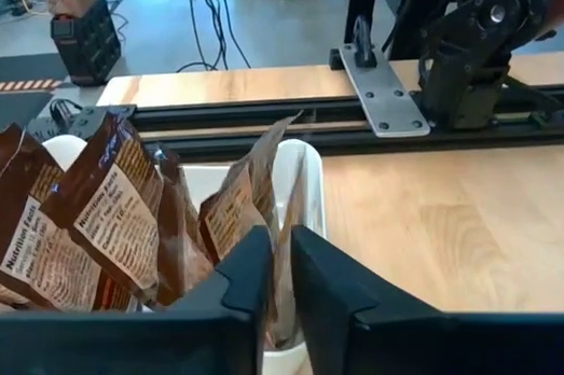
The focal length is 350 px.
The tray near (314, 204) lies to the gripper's right.
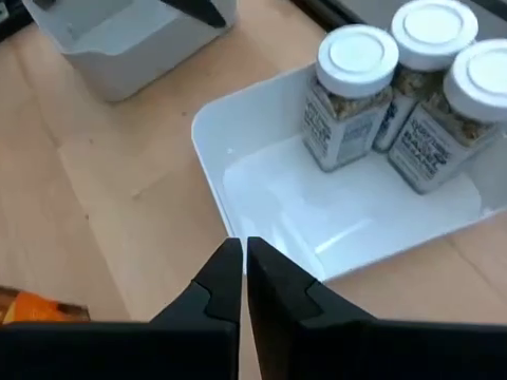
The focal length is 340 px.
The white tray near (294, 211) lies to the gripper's right.
